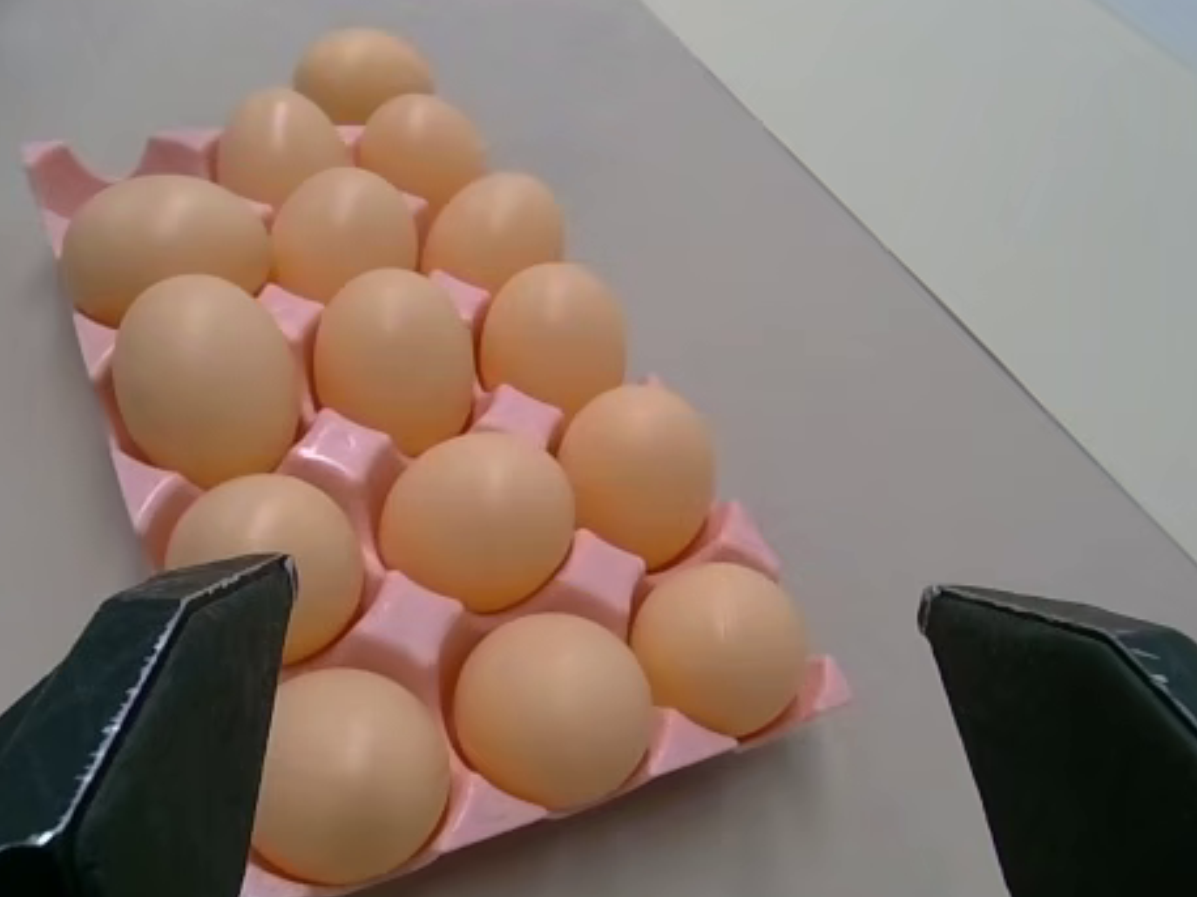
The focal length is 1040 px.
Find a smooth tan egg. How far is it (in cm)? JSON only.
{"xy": [145, 231], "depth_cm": 24.8}
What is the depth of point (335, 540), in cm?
20.7
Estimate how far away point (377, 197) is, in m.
0.28
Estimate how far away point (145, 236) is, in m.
0.25
